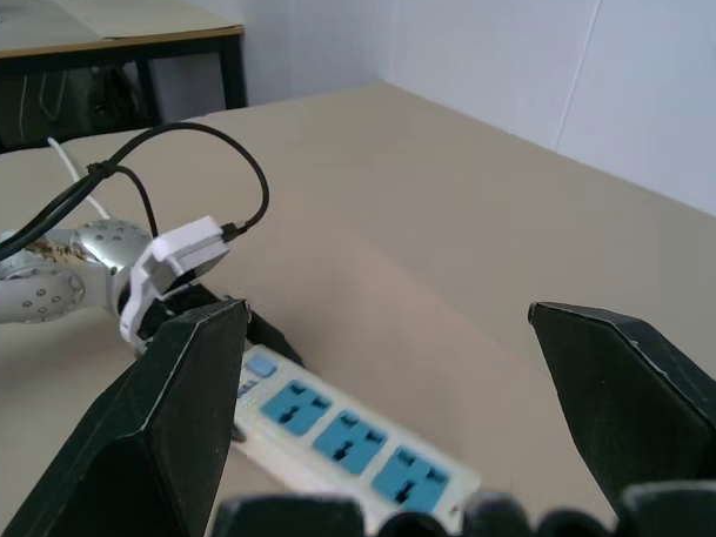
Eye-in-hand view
The point at (608, 449) and the point at (638, 170): how much farther off is the second one? Report lengths in inches.
=> about 23.5 in
